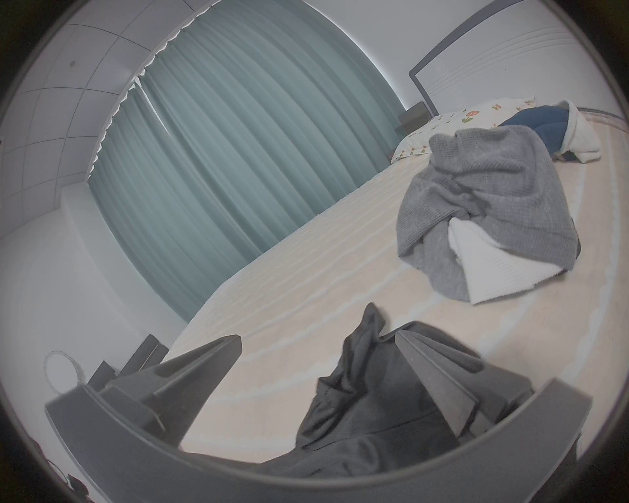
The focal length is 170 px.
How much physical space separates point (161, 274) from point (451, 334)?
2.438 metres

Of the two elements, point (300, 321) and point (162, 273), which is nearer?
point (300, 321)

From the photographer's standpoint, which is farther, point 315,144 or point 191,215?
point 191,215

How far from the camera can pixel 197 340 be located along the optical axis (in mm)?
530

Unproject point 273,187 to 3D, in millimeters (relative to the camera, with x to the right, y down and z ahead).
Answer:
(-316, -495, 1241)

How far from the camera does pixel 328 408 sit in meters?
0.113

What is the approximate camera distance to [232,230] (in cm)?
137.0

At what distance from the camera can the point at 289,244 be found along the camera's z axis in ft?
2.794

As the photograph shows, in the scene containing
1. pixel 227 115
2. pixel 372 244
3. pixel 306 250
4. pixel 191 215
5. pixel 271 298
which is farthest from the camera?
pixel 191 215

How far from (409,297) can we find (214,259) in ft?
5.539

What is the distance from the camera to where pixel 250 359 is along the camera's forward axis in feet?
0.889

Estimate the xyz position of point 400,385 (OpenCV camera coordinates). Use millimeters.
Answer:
(67, 104, 102)

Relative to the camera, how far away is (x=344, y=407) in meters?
0.111

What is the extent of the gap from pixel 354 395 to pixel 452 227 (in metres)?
0.194

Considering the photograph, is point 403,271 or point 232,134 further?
point 232,134

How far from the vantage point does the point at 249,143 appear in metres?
1.105

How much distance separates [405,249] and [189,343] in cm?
84.1

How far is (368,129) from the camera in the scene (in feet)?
3.647

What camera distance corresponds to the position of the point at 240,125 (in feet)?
3.435

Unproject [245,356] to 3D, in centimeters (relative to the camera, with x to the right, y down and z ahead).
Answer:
(-13.7, 20.7, 28.8)

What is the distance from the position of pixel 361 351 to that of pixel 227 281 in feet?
4.166

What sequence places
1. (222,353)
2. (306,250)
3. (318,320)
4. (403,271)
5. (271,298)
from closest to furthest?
1. (222,353)
2. (403,271)
3. (318,320)
4. (271,298)
5. (306,250)

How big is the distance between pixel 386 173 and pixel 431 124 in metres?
0.363
